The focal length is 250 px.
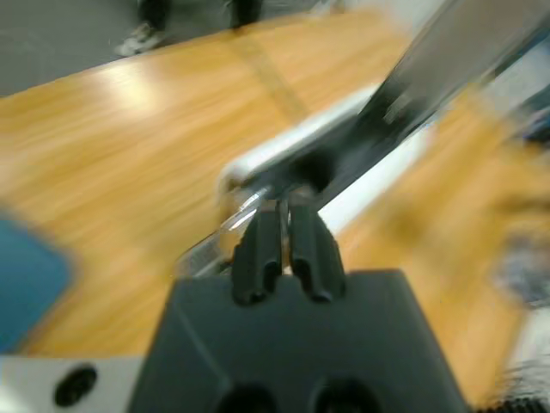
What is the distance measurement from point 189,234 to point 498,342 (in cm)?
54.9

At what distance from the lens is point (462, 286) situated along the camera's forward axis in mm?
454

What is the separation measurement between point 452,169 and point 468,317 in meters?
0.31

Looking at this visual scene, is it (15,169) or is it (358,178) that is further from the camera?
(15,169)

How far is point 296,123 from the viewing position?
473mm

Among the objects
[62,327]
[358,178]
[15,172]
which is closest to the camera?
[358,178]

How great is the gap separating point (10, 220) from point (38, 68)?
1.28 metres

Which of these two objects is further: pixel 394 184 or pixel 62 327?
pixel 394 184

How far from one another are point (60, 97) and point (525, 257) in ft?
2.87

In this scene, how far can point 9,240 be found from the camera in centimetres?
28.7

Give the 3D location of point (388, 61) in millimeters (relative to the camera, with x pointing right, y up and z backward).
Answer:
(266, 400, -629)

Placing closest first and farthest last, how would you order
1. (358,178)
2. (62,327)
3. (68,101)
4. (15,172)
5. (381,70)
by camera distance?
(358,178)
(62,327)
(15,172)
(68,101)
(381,70)

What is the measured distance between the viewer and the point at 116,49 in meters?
1.24

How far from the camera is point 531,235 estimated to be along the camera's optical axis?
1.827ft

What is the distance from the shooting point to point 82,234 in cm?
31.4

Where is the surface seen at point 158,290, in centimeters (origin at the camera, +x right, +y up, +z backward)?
(-15.3, -8.4, -31.9)

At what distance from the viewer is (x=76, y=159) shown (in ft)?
1.11

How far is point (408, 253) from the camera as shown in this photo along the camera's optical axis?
446 millimetres

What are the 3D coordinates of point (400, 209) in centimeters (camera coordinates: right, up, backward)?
(22.3, 2.5, -47.6)

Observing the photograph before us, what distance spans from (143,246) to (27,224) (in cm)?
13.1

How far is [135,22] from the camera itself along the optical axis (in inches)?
52.26

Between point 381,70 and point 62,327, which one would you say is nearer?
point 62,327

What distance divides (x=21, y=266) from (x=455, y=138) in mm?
819
